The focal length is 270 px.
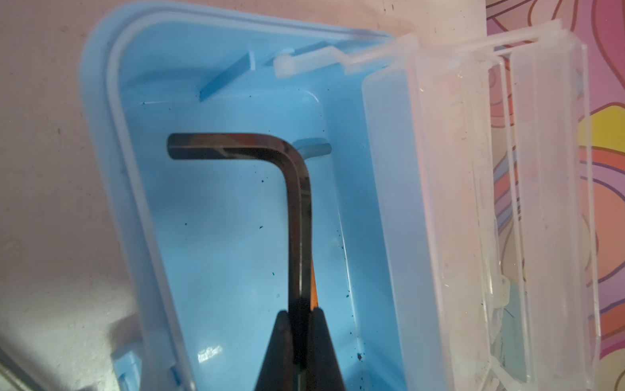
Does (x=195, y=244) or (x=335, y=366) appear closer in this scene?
(x=335, y=366)

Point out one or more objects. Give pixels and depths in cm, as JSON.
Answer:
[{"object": "black hex key", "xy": [295, 210], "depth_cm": 9.3}]

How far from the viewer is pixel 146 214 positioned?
65 mm

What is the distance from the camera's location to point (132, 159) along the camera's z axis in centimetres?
6.3

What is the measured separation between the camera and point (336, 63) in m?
0.11

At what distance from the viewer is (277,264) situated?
17.9 cm

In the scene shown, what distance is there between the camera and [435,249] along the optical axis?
11.5 cm

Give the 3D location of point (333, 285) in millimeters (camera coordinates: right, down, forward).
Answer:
(16, 65, 217)

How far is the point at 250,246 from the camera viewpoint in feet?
0.54

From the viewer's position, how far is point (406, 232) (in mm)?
121

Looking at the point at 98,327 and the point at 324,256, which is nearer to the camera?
the point at 98,327

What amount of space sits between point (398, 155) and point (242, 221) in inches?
3.78

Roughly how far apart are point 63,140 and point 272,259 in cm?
12.3

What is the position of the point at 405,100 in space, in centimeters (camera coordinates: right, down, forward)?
(3.6, -3.5, 10.5)

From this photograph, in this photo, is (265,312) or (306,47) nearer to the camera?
(306,47)

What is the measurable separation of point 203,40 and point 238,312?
137mm

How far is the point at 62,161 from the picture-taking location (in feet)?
0.34

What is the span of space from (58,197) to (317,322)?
0.376ft
